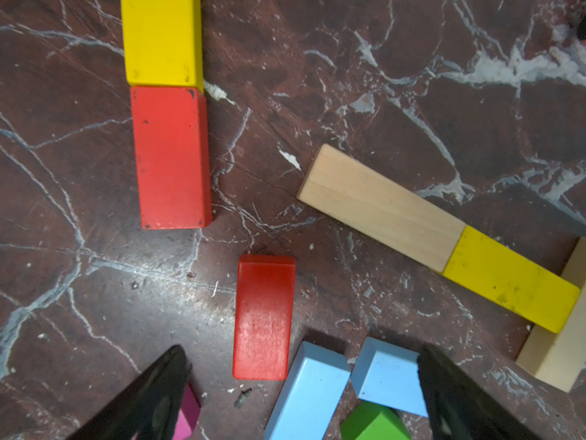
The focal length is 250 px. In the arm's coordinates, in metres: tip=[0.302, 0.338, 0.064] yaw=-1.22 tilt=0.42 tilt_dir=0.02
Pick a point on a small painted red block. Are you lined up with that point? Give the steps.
Small painted red block: pixel (266, 274)
Where the gripper would land: (293, 313)
Offset right in the image ≈ -0.014 m
Offset up in the image ≈ 0.020 m
Image right, in the arm's axes = (cos(yaw), sin(yaw)) = (cos(-1.22), sin(-1.22)) = (0.344, -0.939)
Image up, in the arm's axes = (-sin(yaw), cos(yaw)) = (0.939, 0.344)
Move = offset right · image right + offset up · image up = -0.014 · (0.344, -0.939) + 0.020 · (0.939, 0.344) = (0.014, 0.020) m
New position = tip + move = (0.302, 0.338) + (0.014, 0.020) = (0.316, 0.358) m
Distance to move = √(0.014² + 0.020²) = 0.024 m
Lined up (within 0.02 m)? 0.024 ≥ 0.02, so no
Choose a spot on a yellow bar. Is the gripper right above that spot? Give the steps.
Yellow bar: pixel (483, 266)
Where the gripper would land: (293, 313)
Offset right in the image ≈ 0.109 m
Offset up in the image ≈ 0.021 m
Image right, in the arm's axes = (cos(yaw), sin(yaw)) = (cos(-1.22), sin(-1.22)) = (0.344, -0.939)
Image up, in the arm's axes = (-sin(yaw), cos(yaw)) = (0.939, 0.344)
Move = offset right · image right + offset up · image up = 0.109 · (0.344, -0.939) + 0.021 · (0.939, 0.344) = (0.057, -0.095) m
New position = tip + move = (0.302, 0.338) + (0.057, -0.095) = (0.359, 0.243) m
Distance to move = √(0.057² + (-0.095)²) = 0.111 m
Lined up (within 0.02 m)? 0.111 ≥ 0.02, so no
